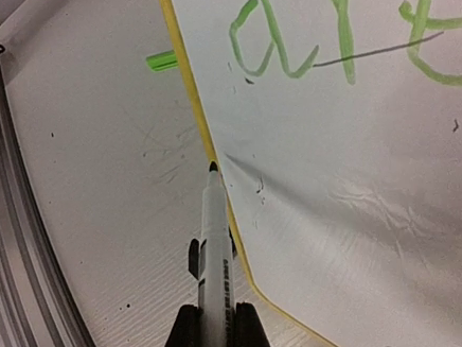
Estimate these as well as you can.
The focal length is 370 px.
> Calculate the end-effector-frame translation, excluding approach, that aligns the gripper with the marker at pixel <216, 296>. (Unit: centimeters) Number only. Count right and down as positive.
-0.3, -0.7
